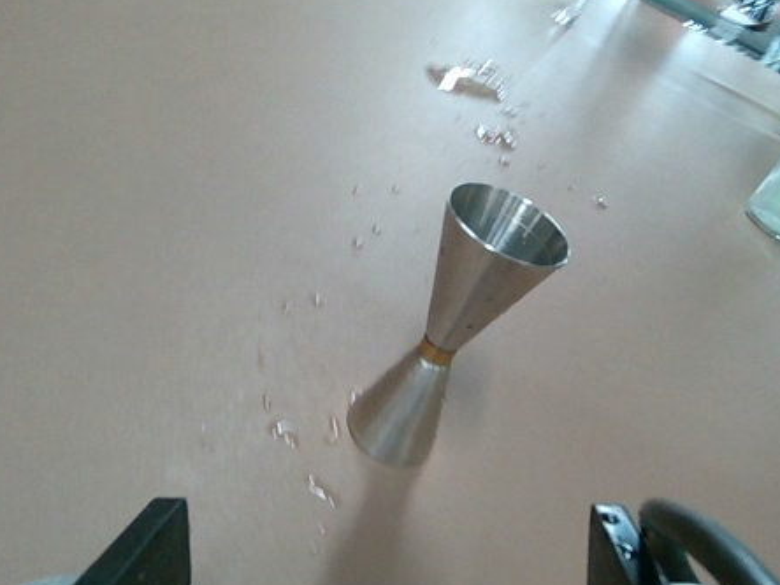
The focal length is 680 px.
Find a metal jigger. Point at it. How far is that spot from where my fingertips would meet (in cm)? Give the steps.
Where the fingertips would meet: at (389, 536), depth ≈ 16.4 cm
Metal jigger: at (483, 290), depth ≈ 23.4 cm
Forward = object depth - fingertip depth = 23.4 - 16.4 = 7.0 cm
Right of the fingertips ≈ 2.8 cm
Down from the fingertips ≈ -5.8 cm
Total distance = √(forward² + right² + down²) = √(7.0² + 2.8² + (-5.8)²) = 9.5 cm
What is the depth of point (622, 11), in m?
1.431
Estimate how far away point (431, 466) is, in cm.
29.7
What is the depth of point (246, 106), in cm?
47.4
